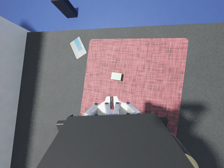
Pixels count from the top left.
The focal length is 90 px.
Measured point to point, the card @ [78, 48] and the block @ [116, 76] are 21.9 centimeters apart.
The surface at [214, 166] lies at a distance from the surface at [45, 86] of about 68.4 centimeters.
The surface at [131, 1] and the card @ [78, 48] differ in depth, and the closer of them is the card @ [78, 48].
